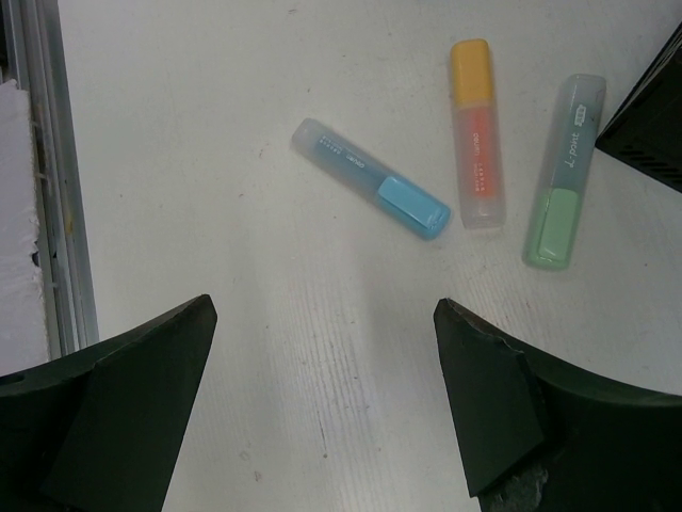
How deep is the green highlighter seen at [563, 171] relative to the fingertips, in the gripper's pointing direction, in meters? roughly 0.112 m
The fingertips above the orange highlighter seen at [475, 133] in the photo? no
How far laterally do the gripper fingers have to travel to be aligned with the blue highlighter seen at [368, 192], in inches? right by 0.9 in
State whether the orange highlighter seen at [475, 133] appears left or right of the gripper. right
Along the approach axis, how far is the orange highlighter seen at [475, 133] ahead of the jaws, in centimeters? roughly 13.8 cm
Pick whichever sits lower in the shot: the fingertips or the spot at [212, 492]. the spot at [212, 492]
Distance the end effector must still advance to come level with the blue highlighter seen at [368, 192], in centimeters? roughly 12.4 cm
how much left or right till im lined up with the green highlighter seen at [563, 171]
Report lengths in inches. right by 5.3 in
